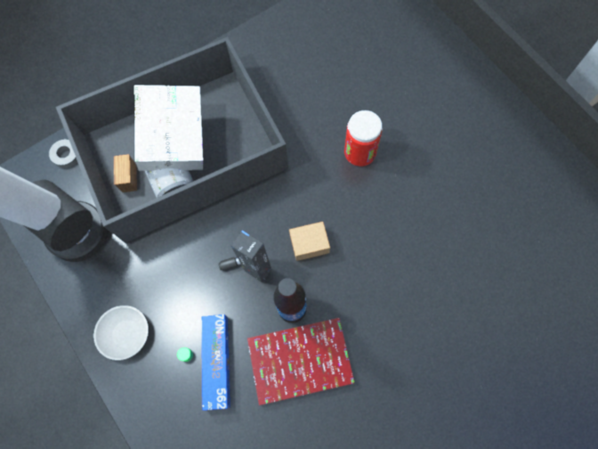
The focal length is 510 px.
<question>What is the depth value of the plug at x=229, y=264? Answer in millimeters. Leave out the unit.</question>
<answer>1098</answer>
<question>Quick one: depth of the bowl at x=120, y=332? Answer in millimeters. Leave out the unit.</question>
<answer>1077</answer>
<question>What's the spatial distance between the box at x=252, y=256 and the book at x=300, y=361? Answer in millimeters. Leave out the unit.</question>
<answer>262</answer>
